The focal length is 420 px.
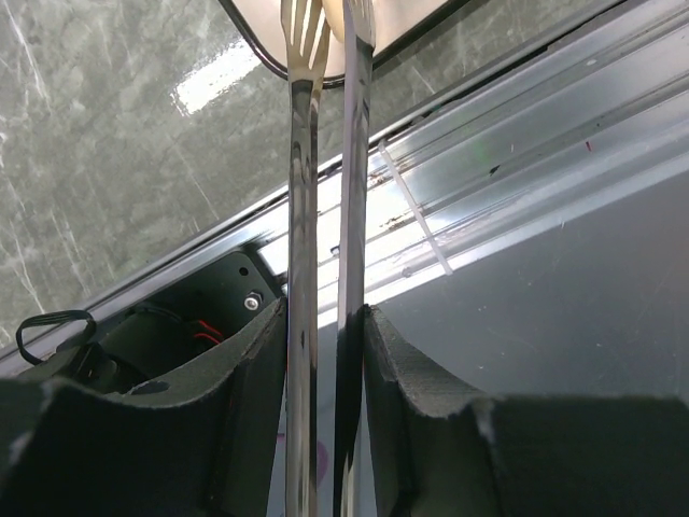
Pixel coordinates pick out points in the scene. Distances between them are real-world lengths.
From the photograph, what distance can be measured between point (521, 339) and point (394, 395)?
235 millimetres

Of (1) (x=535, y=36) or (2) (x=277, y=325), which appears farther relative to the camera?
(1) (x=535, y=36)

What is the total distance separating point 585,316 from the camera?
0.866ft

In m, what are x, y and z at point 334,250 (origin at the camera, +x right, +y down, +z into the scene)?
(-0.006, -0.007, 0.273)

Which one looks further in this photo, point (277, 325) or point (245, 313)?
point (245, 313)

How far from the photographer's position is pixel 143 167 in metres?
0.270

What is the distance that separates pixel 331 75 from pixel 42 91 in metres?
0.185

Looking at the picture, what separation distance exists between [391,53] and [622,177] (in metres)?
0.143

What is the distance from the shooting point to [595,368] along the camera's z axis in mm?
278

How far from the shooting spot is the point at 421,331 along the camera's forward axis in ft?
0.945

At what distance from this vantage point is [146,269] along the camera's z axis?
30.3 cm

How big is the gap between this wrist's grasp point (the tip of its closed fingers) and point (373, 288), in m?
0.133

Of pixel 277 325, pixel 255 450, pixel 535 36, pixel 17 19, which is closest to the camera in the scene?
pixel 255 450

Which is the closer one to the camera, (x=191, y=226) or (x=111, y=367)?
(x=111, y=367)

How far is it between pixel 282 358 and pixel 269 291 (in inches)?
6.26

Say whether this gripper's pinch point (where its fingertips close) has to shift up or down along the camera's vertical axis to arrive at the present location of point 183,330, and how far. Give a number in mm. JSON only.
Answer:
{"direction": "down", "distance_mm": 31}

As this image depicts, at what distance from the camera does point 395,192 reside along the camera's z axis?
252 millimetres

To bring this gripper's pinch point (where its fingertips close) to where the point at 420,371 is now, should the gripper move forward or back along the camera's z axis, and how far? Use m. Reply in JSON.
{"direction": "back", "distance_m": 0.062}

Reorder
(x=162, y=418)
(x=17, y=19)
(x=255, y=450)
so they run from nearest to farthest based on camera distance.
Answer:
(x=162, y=418) < (x=255, y=450) < (x=17, y=19)

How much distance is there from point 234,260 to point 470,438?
25.7cm

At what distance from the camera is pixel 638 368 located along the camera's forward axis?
0.896 ft

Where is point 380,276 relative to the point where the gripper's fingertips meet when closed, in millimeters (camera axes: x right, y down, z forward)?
(30, -8, 127)

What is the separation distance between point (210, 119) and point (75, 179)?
109mm

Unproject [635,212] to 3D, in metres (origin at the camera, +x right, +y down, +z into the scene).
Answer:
(0.165, -0.027, 0.234)

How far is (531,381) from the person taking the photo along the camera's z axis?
0.289 m

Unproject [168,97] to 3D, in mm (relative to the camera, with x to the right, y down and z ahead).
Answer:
(-104, -97, 249)

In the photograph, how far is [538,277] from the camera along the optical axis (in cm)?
25.8
